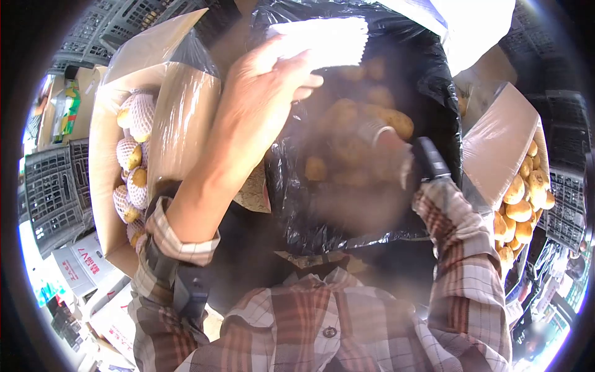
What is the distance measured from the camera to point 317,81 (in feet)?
0.567

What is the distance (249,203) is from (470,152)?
62.4 centimetres

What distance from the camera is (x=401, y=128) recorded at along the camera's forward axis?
1.263 ft

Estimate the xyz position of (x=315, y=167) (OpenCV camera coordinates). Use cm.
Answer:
(1.9, -7.8, 50.6)

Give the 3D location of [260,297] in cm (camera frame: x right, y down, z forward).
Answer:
(-5.8, 12.2, 20.3)

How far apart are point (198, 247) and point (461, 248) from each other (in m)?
0.301

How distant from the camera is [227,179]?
0.121 m

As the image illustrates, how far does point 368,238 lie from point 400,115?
0.971 ft

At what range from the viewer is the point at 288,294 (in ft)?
0.690

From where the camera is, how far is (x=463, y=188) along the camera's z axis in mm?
284

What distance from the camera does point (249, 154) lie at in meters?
0.117

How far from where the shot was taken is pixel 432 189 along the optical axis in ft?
0.796

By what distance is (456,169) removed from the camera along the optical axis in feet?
0.915

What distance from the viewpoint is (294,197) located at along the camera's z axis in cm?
29.9

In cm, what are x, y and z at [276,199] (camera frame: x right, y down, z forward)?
(-4.8, 0.4, 28.4)
